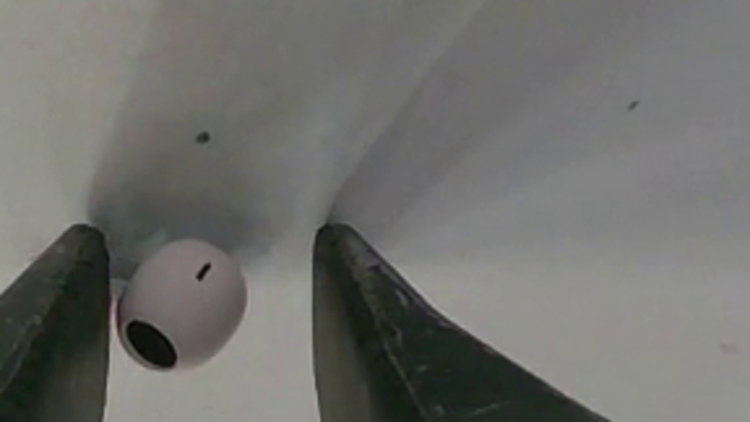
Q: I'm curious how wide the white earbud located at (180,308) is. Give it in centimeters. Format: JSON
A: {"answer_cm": 1.4}
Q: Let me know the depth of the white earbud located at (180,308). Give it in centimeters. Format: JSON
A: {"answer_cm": 14.0}
